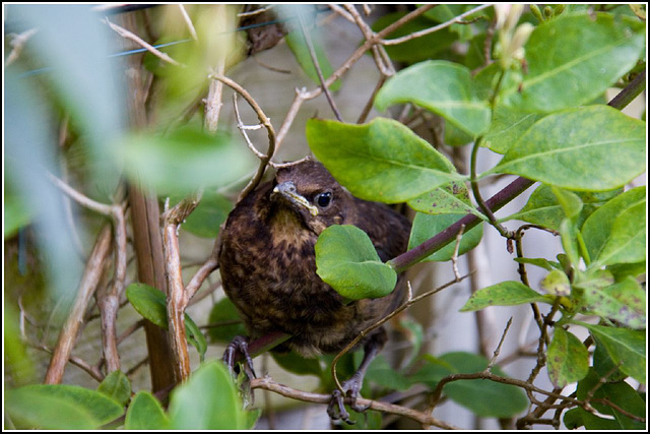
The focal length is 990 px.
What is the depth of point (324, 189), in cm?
56.5
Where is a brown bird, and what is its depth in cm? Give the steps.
Pixel: (293, 274)
Edge pixels: (280, 169), (345, 421)
Size in the image = sqrt((345 - 280)^2 + (421 - 169)^2) = 260 px
Physical size ≈ 14.6 cm
Depth = focal length * physical size / size in the image = 990 * 14.6 / 260 = 55.6 cm
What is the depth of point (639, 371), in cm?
37.9
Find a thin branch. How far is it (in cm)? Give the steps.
Pixel: (318, 66)
Edge pixels: (298, 12), (338, 121)
Size in the image = sqrt((338 - 298)^2 + (121 - 12)^2) = 116 px
Physical size ≈ 6.3 cm
Depth = focal length * physical size / size in the image = 990 * 6.3 / 116 = 53.8 cm
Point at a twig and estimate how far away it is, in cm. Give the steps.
Pixel: (79, 306)
Edge pixels: (51, 383), (110, 227)
Size in the image = sqrt((110 - 51)^2 + (383 - 227)^2) = 167 px
Physical size ≈ 9.1 cm
Depth = focal length * physical size / size in the image = 990 * 9.1 / 167 = 53.9 cm
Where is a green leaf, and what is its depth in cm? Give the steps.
Pixel: (580, 150)
Edge pixels: (489, 171), (645, 142)
Size in the image = sqrt((645 - 489)^2 + (171 - 142)^2) = 159 px
Physical size ≈ 5.9 cm
Depth = focal length * physical size / size in the image = 990 * 5.9 / 159 = 36.7 cm
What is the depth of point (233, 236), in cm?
55.7
